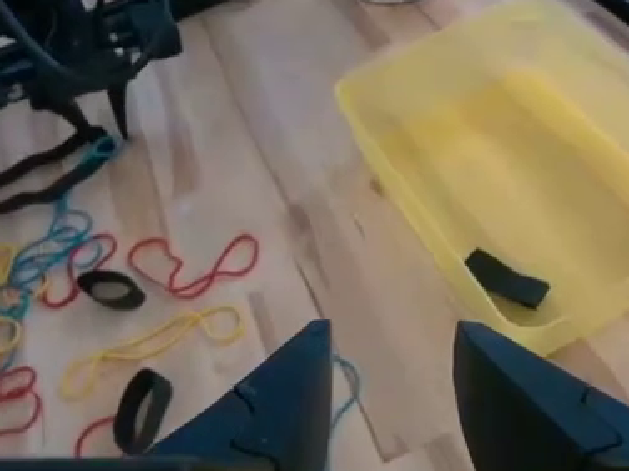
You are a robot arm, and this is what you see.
Fingertips to the shallow translucent yellow plastic bin at [548, 161], what's the distance in cm? Round it. Leave out the unit.
Answer: 36
